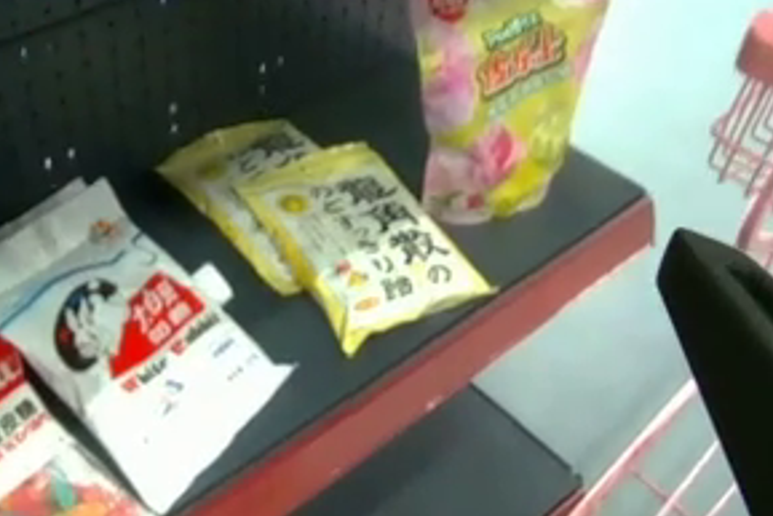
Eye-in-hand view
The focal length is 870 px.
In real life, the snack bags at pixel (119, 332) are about 22 cm long.
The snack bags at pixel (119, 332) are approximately 12 cm in width.
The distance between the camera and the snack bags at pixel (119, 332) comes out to 58 cm.
